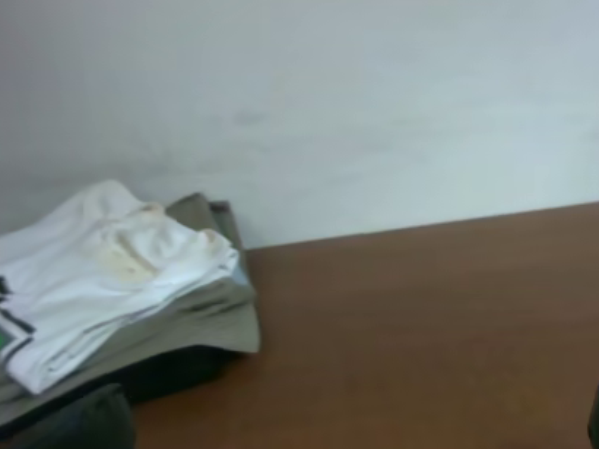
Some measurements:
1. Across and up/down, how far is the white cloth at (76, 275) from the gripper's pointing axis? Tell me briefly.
Shift 26.7 cm to the left and 14.8 cm down.
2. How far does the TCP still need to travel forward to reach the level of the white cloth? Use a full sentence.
The remaining forward travel before the fingers are even with the white cloth is 30.6 cm.
